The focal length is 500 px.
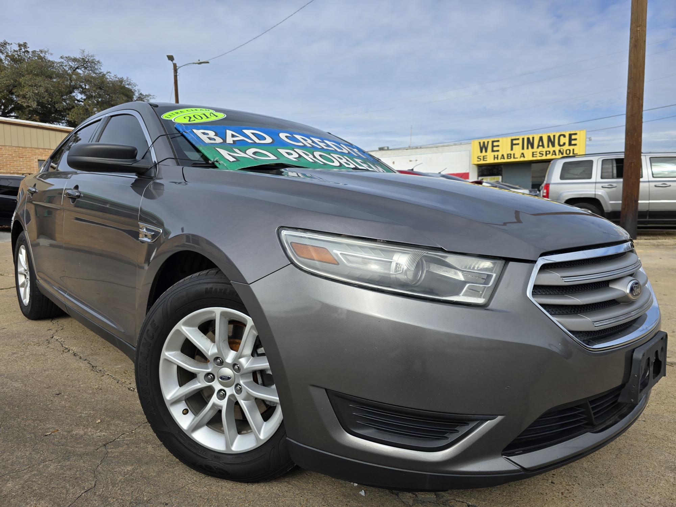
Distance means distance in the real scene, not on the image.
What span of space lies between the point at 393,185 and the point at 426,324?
79 cm

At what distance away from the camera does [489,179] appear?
32.5 metres

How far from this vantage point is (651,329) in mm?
1701

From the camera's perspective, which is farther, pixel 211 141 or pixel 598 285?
pixel 211 141

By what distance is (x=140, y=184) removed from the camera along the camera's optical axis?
2.17 m

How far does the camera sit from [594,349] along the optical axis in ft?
4.67

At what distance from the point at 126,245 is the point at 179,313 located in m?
0.57

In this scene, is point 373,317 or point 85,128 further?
point 85,128

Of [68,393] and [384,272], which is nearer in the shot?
[384,272]

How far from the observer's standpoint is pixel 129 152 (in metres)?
2.14

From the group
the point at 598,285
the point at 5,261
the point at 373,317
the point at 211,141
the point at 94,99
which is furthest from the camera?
the point at 94,99

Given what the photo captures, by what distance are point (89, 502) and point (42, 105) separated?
35288mm

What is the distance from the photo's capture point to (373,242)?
4.66 feet

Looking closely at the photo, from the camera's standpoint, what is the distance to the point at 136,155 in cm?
219

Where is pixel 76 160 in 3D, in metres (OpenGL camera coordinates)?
(-1.14, 0.41, -2.19)

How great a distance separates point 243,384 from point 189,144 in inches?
47.1

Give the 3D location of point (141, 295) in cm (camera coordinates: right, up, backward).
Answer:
(-79, -17, -201)

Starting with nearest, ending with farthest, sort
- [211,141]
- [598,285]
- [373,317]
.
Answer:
1. [373,317]
2. [598,285]
3. [211,141]

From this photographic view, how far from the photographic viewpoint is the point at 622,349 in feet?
4.94

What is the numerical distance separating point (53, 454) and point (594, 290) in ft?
6.59

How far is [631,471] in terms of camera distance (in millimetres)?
1894

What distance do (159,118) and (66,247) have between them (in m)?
0.92

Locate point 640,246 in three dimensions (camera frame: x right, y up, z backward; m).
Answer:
(5.54, 0.13, -9.16)
